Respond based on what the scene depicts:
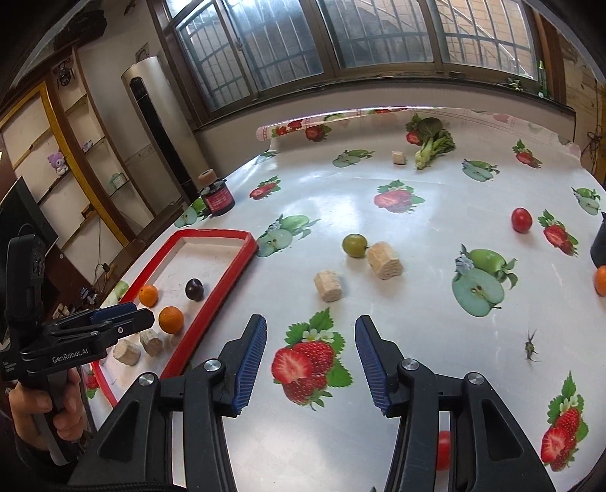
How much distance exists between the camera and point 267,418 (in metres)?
0.163

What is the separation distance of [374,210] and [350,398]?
0.789 feet

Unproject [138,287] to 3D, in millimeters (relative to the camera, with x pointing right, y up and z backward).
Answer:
(-296, -47, -323)

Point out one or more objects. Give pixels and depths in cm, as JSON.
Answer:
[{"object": "block", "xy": [384, 260], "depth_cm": 21.3}]

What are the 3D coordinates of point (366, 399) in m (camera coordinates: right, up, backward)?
(0.045, -0.108, -0.155)

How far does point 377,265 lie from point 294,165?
0.378m

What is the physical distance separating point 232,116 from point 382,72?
45.51 inches

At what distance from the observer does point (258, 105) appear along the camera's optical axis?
133.6 cm

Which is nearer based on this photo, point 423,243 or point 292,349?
point 292,349

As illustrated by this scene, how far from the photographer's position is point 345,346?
0.193 metres

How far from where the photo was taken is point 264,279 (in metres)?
0.278

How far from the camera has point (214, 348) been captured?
0.744 ft

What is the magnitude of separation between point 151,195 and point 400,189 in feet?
7.258

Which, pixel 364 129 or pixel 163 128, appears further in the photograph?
pixel 163 128

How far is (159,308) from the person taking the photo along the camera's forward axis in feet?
0.969

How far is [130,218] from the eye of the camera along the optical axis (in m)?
1.640

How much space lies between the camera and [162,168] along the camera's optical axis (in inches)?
70.20

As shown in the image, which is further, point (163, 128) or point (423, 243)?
point (163, 128)
